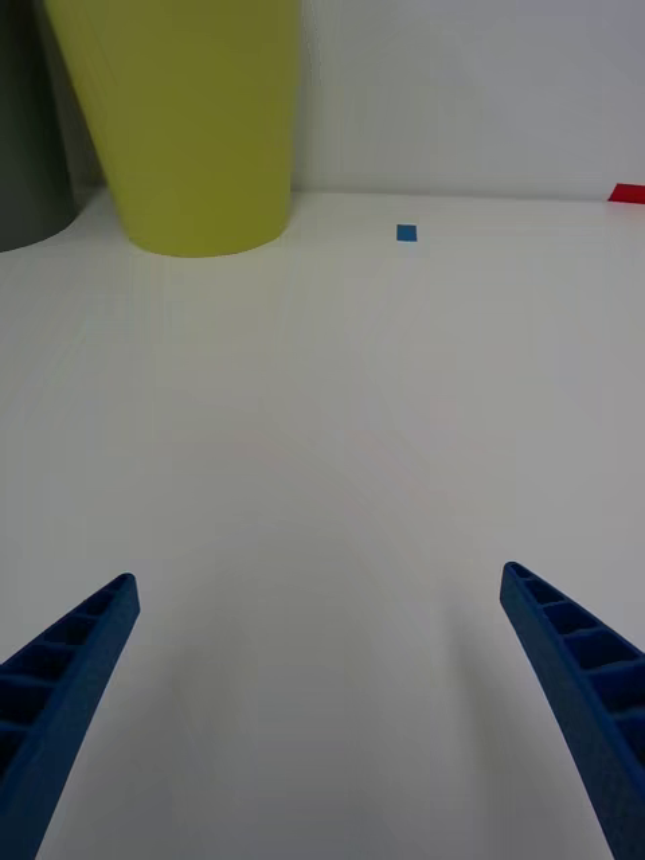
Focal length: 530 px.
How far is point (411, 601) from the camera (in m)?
0.218
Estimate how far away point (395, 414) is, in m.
0.304
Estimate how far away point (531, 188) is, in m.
0.564
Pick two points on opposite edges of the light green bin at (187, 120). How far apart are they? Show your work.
Real size ≈ 16.1 cm
Opposite edges: (89, 129), (293, 129)
Apparent size = 293 - 89 = 204 px
